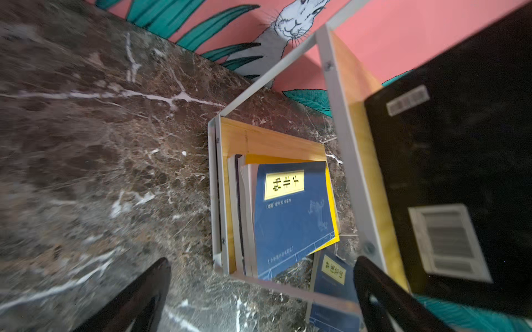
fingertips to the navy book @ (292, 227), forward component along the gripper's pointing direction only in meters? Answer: around 0.130 metres
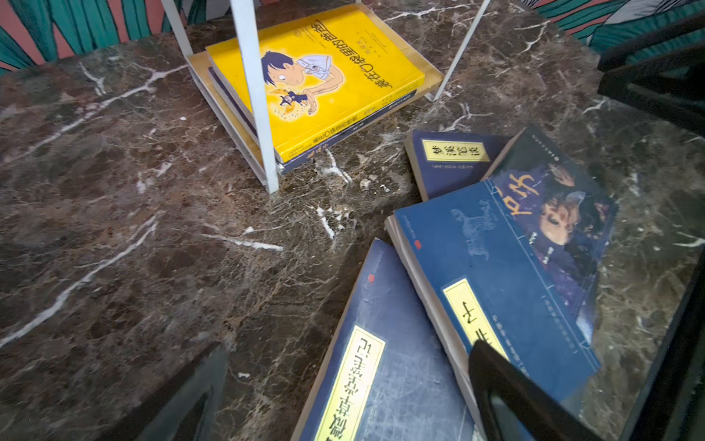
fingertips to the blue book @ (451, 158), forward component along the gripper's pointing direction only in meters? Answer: around 0.251 metres
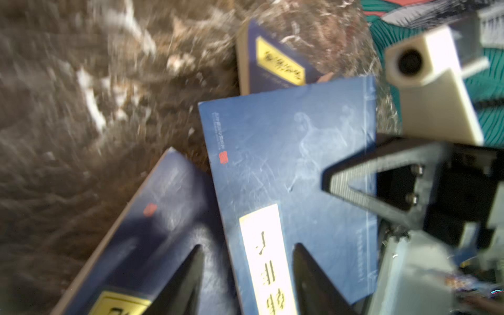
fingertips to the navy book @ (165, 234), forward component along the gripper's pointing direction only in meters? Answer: around 0.016 metres
